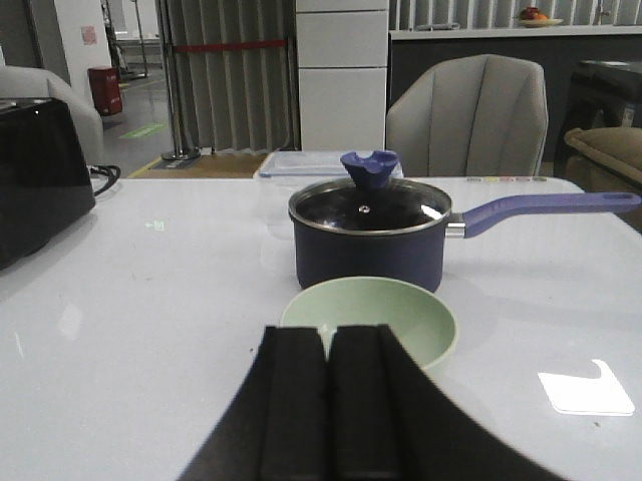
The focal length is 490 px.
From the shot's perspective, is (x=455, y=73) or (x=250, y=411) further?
(x=455, y=73)

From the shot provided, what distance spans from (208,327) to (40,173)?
1.093 feet

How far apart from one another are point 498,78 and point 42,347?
1.429 metres

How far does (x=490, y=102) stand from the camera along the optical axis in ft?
4.988

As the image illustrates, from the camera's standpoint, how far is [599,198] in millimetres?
480

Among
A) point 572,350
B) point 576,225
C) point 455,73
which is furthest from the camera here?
point 455,73

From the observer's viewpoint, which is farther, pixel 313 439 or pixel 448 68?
pixel 448 68

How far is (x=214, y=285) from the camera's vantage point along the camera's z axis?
558 mm

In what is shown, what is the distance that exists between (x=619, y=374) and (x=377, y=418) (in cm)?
40.0

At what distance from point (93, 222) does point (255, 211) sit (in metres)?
0.241

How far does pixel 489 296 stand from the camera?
1.708 ft

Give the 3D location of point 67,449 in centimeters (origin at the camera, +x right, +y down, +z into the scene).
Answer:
(-17.3, 15.3, 34.5)

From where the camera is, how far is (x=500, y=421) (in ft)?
1.178

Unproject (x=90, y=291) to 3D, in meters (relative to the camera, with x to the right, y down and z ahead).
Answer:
(-0.253, 0.069, 0.555)

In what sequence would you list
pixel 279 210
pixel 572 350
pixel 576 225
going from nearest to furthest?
1. pixel 572 350
2. pixel 576 225
3. pixel 279 210

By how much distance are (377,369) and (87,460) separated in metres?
0.315

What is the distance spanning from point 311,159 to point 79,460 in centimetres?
50.7

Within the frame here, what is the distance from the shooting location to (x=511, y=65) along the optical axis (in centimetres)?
147.3

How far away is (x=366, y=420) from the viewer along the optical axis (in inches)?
3.46

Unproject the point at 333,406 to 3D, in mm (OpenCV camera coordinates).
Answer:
(3, 33, 92)

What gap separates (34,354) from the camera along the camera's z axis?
448 millimetres

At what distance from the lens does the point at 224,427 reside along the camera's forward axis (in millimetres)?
81

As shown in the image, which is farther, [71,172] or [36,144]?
[71,172]
